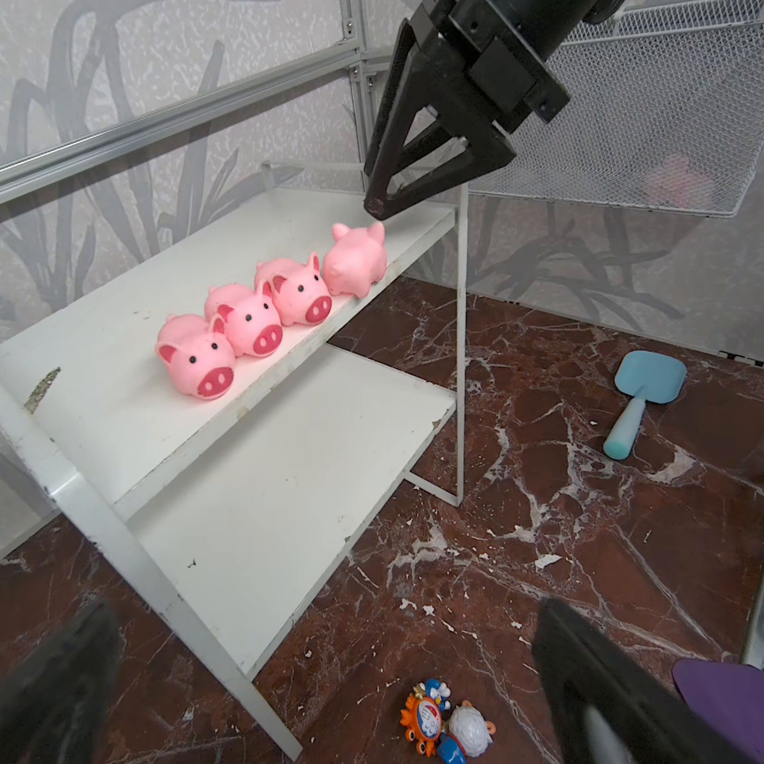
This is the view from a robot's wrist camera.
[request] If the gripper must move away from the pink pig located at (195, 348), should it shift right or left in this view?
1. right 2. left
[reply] 1
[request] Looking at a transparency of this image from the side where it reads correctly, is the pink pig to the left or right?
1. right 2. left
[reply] 2
